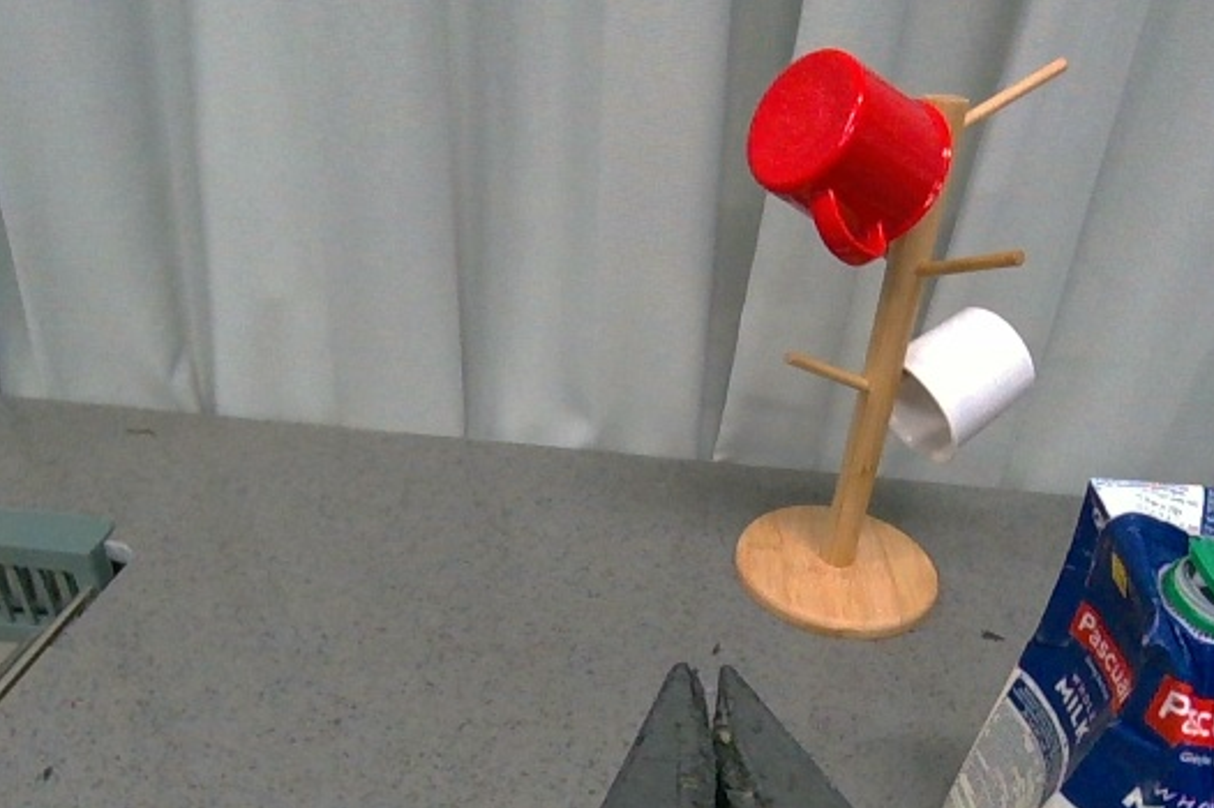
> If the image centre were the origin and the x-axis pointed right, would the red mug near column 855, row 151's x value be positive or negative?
positive
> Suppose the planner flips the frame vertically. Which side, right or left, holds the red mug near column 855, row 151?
right
